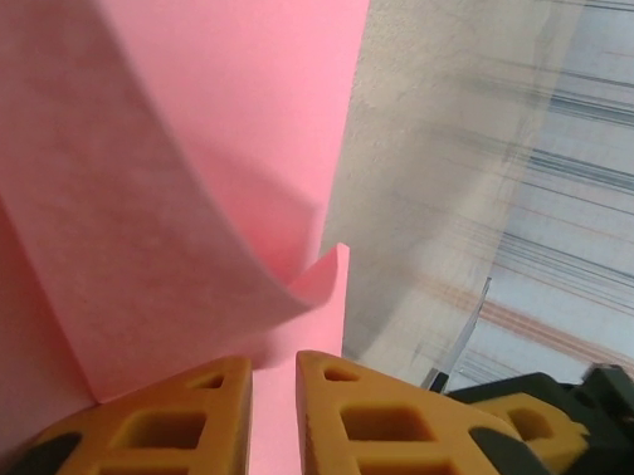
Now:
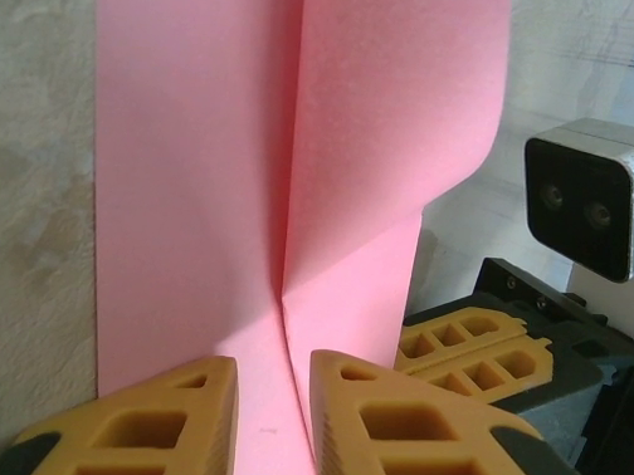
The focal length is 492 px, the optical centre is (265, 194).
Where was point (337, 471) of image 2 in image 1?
on the gripper
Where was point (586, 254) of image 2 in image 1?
moved
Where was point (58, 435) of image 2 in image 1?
on the gripper
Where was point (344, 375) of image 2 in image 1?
on the gripper
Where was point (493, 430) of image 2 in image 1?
on the gripper
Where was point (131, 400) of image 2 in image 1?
on the gripper
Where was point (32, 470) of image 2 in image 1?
on the gripper
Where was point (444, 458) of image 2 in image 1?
on the gripper
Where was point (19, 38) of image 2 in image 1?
out of view
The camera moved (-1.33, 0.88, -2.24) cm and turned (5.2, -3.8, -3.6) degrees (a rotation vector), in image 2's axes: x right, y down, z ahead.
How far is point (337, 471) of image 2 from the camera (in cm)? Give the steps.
In image 1: it moves with the camera, so can't triangulate
Estimated depth ≈ 6.2 cm
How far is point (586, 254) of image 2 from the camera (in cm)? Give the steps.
In image 1: it moved, so can't triangulate
Estimated depth ≈ 15.5 cm
